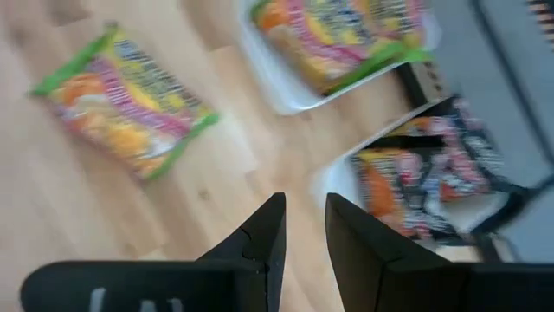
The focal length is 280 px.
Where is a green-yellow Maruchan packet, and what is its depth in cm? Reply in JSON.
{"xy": [124, 103], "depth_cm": 27.3}
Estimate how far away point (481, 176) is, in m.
0.30
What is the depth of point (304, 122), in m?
0.36
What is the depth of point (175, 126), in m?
0.28
